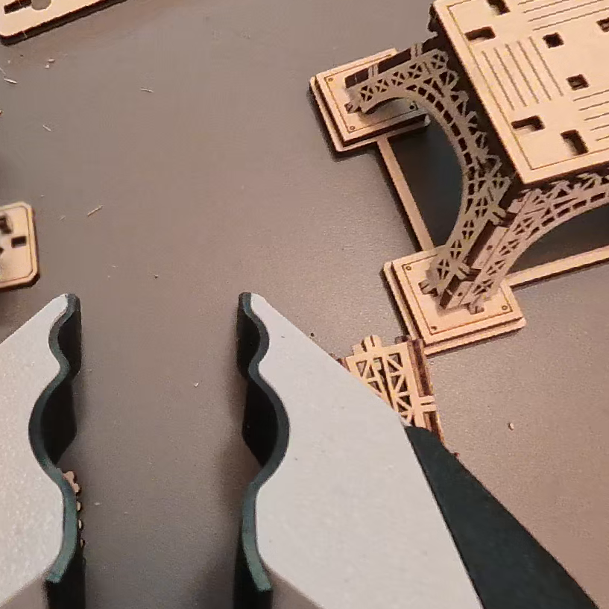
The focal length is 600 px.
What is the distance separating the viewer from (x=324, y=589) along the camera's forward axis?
0.068 metres

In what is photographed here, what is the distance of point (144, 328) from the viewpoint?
6.04 inches

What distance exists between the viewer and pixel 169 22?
18.9 centimetres

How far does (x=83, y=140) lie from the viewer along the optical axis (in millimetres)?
173

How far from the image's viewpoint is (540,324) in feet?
0.524

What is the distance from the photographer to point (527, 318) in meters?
0.160

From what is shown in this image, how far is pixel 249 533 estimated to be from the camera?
0.074 m
